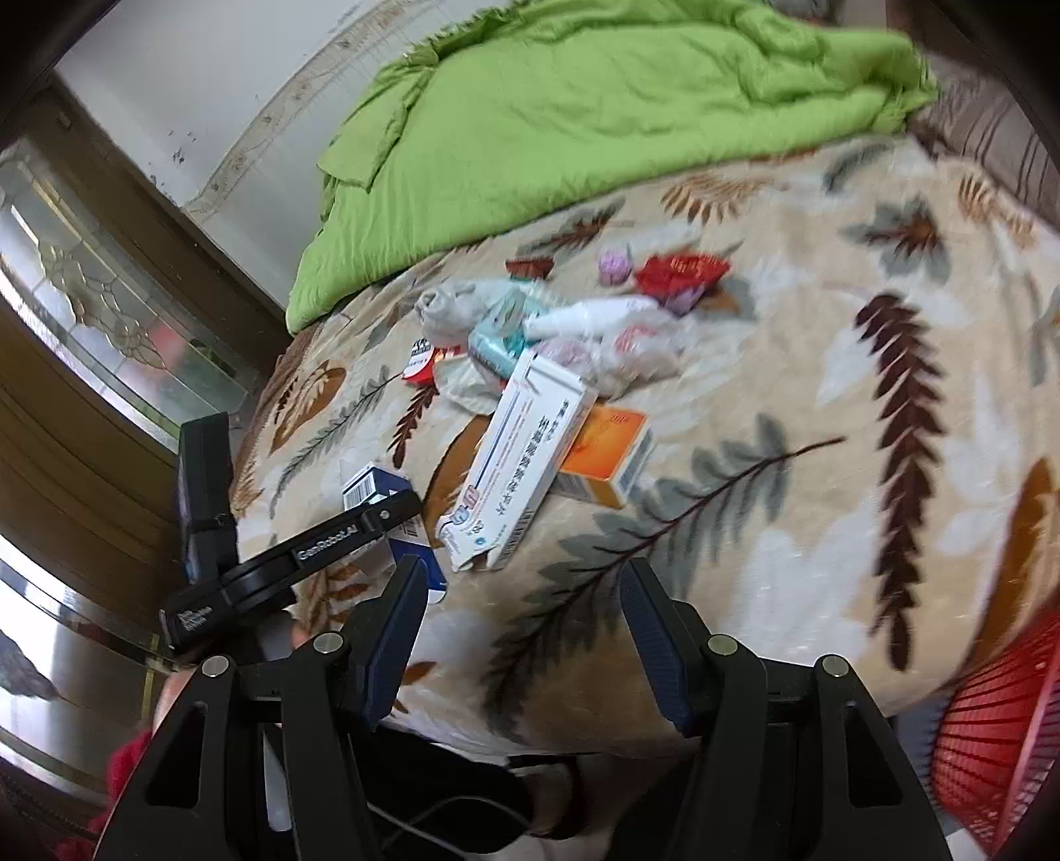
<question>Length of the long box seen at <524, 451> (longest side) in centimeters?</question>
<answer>11.7</answer>
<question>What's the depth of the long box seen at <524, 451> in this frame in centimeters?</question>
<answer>20.5</answer>
